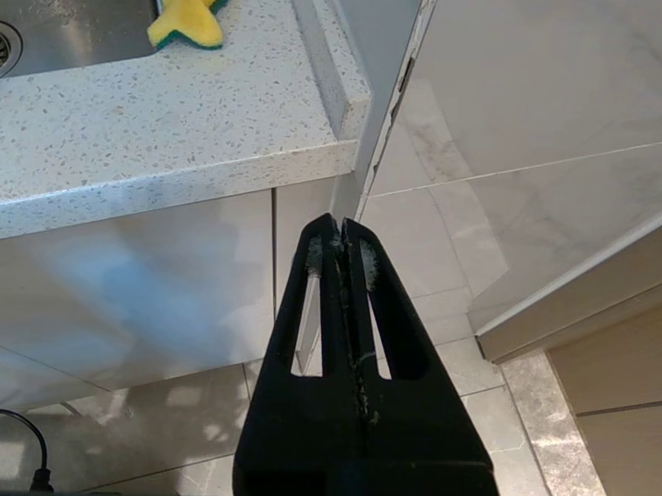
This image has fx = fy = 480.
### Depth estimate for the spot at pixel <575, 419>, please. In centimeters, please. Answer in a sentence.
From the viewpoint of this photo, the spot at pixel <575, 419> is 111.2 cm away.

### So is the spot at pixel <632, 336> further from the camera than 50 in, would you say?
no

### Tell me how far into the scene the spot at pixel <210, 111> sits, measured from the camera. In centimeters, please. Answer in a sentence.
In camera coordinates, the spot at pixel <210, 111> has a depth of 31.8 cm.

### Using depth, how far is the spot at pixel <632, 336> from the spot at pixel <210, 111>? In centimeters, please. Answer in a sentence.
distance from the spot at pixel <632, 336> to the spot at pixel <210, 111> is roughly 90.3 cm

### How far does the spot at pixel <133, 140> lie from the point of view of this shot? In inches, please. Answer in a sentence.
The distance between the lens and the spot at pixel <133, 140> is 11.9 in.

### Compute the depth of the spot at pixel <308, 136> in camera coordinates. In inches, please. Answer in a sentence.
The depth of the spot at pixel <308, 136> is 12.6 in.

